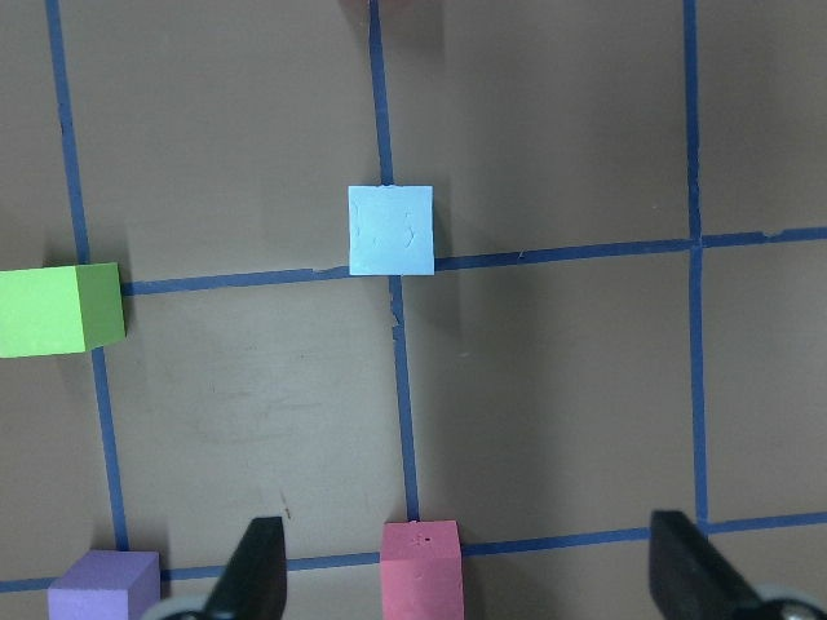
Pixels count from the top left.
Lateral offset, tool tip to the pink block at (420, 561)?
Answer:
Roughly 0.5 inches to the left for the pink block at (420, 561).
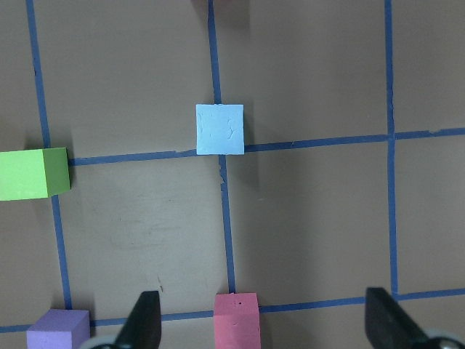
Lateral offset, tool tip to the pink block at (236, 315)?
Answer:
Roughly 0.5 inches to the left for the pink block at (236, 315).
